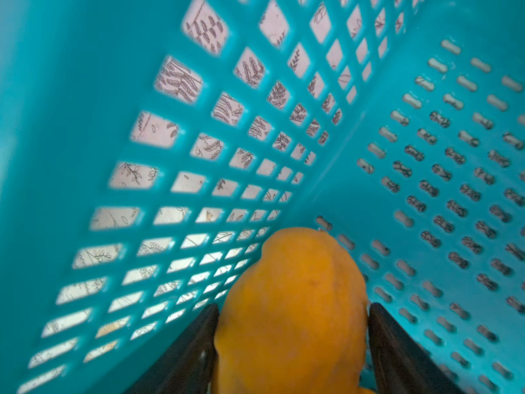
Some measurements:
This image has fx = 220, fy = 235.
What left/right and up/down correction puts the teal basket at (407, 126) dead ahead of the jaws (cm)?
Answer: 6 right; 7 up
how far in front of the tool tip is the teal basket, along the approach
(in cm) Just the number.
Answer: 5
